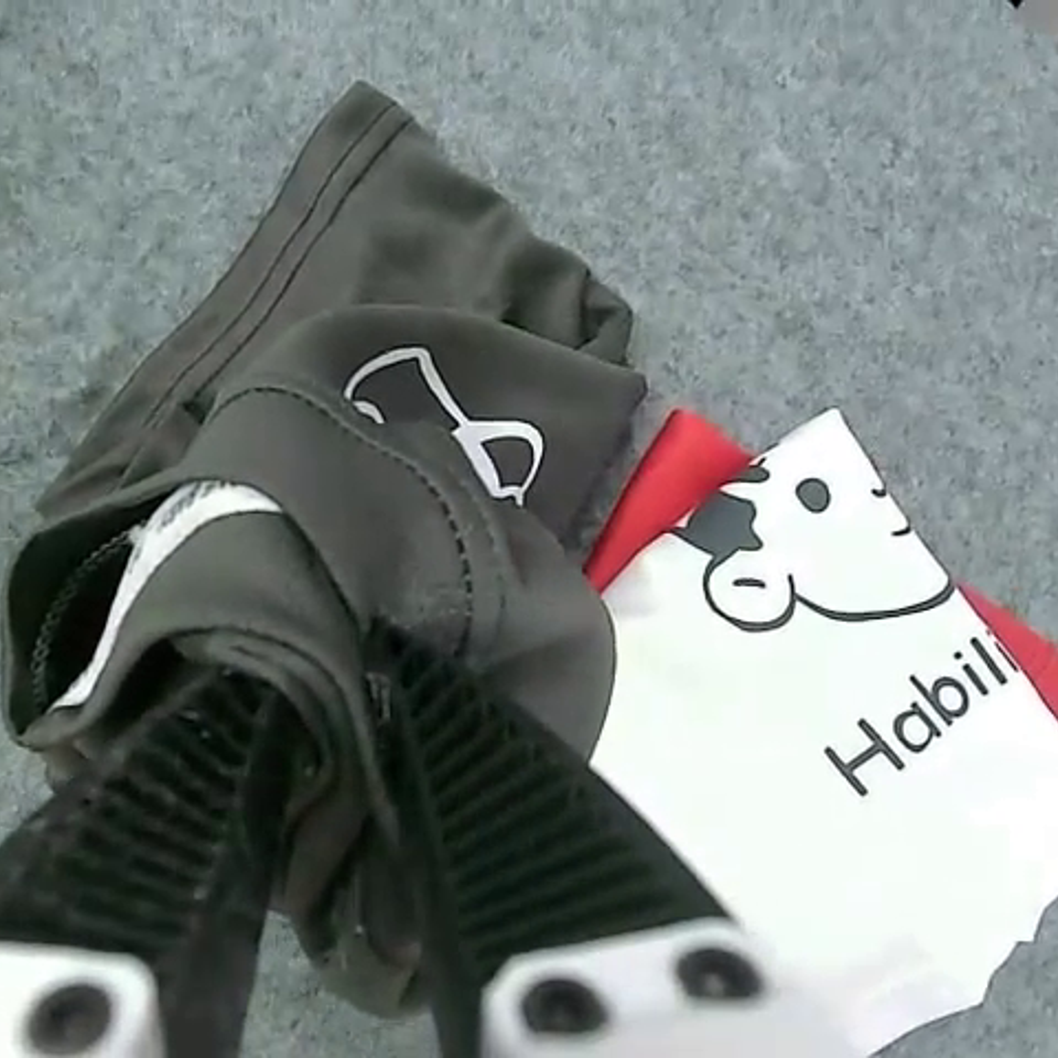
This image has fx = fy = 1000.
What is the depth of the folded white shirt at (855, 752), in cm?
29.9
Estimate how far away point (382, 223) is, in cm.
29.5
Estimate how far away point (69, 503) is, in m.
0.276
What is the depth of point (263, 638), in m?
0.125
